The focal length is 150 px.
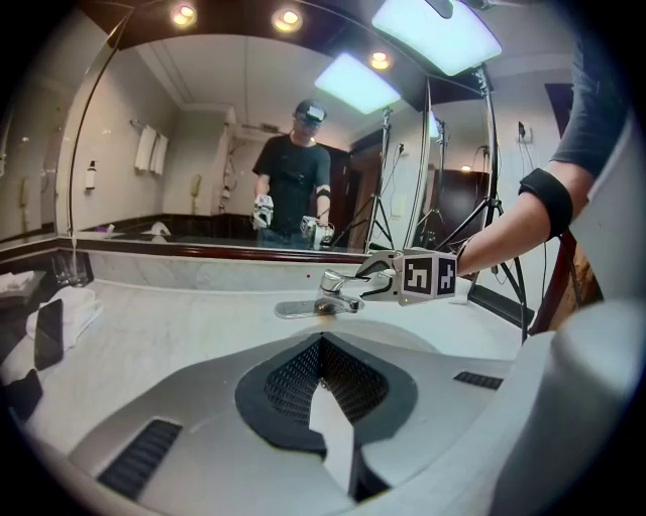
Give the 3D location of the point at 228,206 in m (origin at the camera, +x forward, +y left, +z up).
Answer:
(1.755, 1.191, 0.651)

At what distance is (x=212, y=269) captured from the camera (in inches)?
13.98

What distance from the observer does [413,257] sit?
209 millimetres

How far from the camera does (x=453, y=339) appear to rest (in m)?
0.32

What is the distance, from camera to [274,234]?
3.359ft

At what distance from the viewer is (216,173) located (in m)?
1.33

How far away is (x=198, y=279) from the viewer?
1.136 ft

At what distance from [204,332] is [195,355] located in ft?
0.20

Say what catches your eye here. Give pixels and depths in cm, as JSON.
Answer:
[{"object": "faucet", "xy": [332, 295], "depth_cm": 35.5}]

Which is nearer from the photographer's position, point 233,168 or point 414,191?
point 414,191

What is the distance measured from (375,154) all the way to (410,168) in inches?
32.37

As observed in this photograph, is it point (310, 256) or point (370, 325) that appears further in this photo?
point (310, 256)

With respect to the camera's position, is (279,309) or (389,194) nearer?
(279,309)

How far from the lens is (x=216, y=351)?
0.21 meters

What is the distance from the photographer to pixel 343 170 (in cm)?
179.8

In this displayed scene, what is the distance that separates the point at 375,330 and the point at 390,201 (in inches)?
38.72

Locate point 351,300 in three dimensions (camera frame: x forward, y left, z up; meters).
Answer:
(0.299, -0.064, -0.091)

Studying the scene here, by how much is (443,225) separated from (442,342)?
72.4 centimetres
